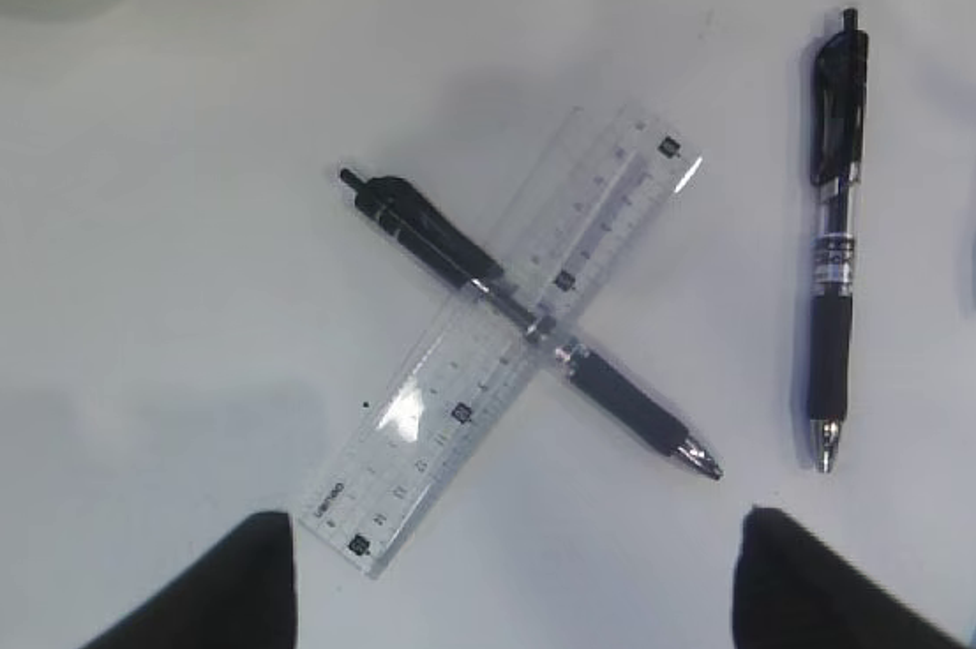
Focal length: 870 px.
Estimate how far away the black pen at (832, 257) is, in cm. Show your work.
True size ~ 13.8 cm
Opposite edges: (825, 471), (841, 33)
Size in pixels = sqrt((841 - 825)**2 + (471 - 33)**2) = 438 px
Distance from the camera = focal length * true size / size in pixels = 870 * 13.8 / 438 = 27.4 cm
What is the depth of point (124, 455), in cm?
26.0
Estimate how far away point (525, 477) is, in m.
0.265
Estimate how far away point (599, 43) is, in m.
0.281
